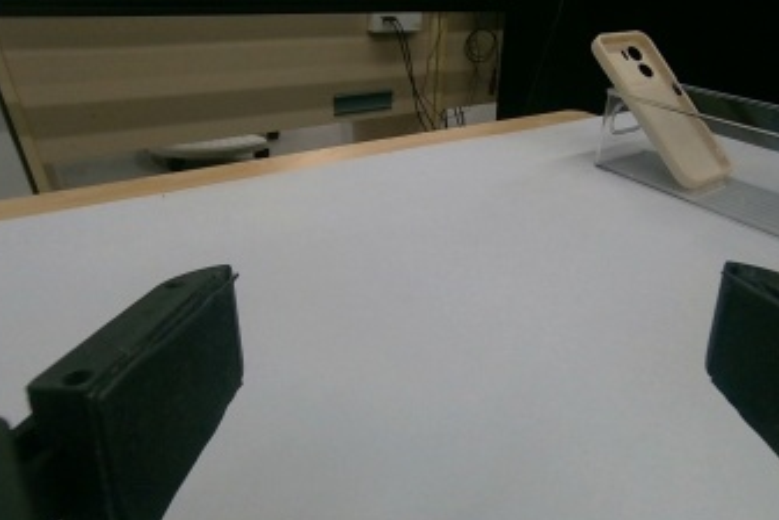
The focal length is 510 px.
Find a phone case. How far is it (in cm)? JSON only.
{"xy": [629, 59], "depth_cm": 49.5}
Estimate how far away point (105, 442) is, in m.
0.058
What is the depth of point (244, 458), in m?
0.190
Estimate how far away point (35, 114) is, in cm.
116.5
